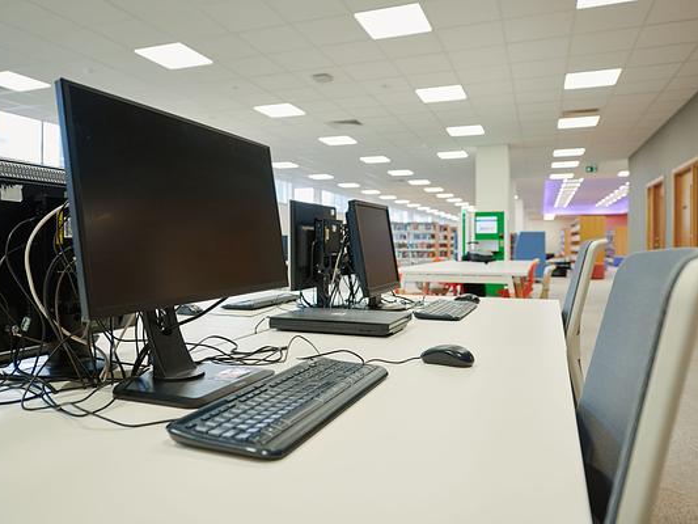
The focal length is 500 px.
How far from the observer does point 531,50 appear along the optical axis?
4884 mm

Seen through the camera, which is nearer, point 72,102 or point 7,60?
point 72,102

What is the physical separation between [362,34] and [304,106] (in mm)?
2421

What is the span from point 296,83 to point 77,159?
5.50 m

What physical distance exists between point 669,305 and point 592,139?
9599 millimetres

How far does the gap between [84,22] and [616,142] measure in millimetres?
8725

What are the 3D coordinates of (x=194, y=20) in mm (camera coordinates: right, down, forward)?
(-1323, -2068, 4236)

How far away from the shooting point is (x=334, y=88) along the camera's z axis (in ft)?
19.9

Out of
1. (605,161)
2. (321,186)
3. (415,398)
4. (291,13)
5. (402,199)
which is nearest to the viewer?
(415,398)

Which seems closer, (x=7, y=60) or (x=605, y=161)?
(x=7, y=60)

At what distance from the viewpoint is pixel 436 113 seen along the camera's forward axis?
23.5 feet

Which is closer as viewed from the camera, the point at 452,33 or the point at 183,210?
the point at 183,210

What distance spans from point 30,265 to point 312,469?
2.60 feet

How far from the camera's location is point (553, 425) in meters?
0.77

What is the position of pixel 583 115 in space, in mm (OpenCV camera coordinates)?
(3424, -2135, 7351)

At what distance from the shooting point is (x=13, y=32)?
4.46 meters

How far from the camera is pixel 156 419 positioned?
794 mm

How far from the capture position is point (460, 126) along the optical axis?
26.0ft

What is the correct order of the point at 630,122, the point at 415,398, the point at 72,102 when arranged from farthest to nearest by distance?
the point at 630,122, the point at 415,398, the point at 72,102

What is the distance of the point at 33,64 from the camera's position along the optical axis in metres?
5.25

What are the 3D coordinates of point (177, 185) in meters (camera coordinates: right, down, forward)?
(-0.33, -0.15, 0.95)

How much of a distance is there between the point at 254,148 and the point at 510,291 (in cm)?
417

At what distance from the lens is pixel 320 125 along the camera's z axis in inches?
308
